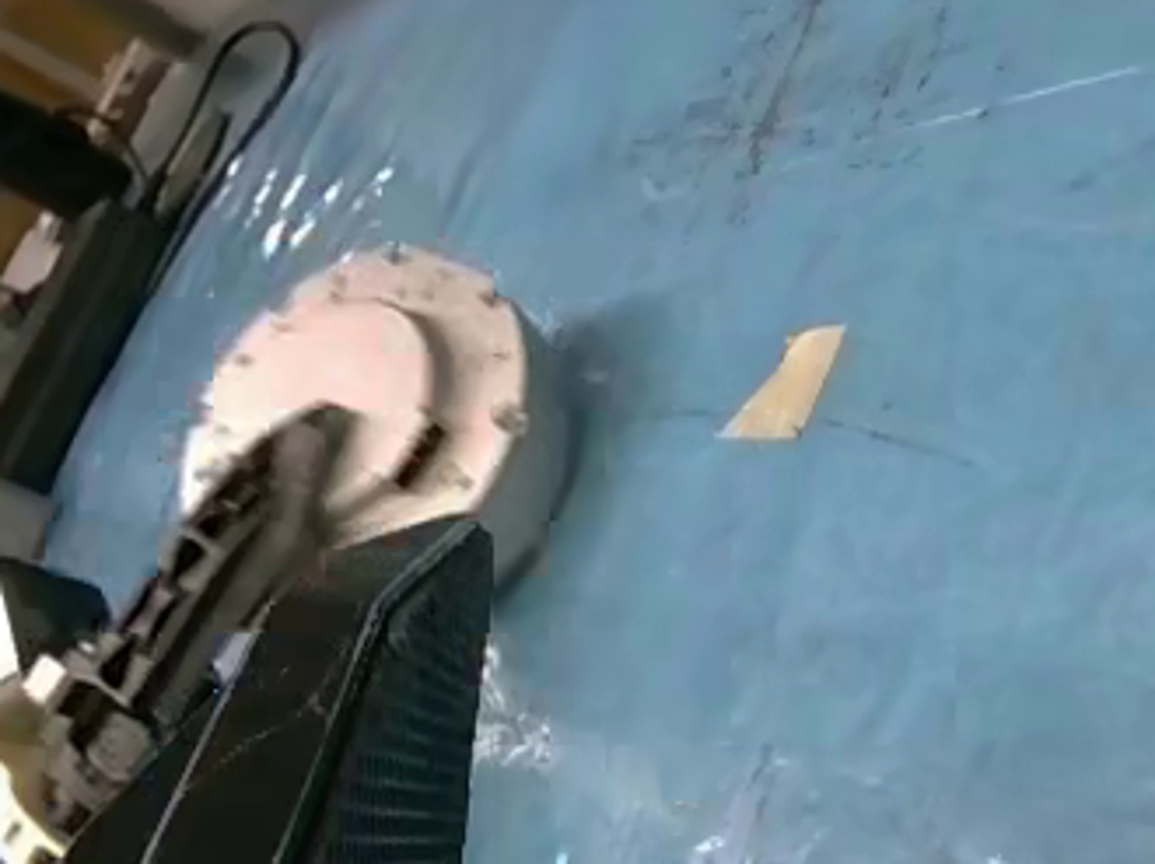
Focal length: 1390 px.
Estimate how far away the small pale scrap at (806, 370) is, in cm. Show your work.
Actual span: about 2.7 cm
Endpoints: (756, 438), (840, 326)
Span in the image = sqrt((840 - 756)^2 + (438 - 326)^2) = 140 px
Depth = focal length * actual span / span in the image = 1390 * 2.7 / 140 = 26.8 cm
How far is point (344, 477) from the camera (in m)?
0.315
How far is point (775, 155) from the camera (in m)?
0.317
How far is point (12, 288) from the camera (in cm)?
96.9
